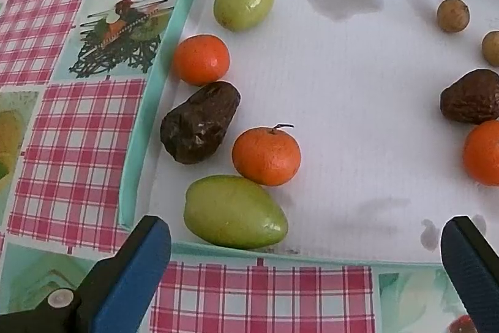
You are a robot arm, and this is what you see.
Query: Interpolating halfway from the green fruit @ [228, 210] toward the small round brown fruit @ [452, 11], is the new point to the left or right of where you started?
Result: right
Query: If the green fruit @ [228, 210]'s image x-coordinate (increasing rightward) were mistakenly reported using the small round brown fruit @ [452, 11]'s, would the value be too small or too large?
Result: too large
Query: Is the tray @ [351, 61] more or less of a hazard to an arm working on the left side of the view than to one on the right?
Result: less
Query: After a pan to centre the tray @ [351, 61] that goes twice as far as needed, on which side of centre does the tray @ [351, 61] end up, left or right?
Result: left
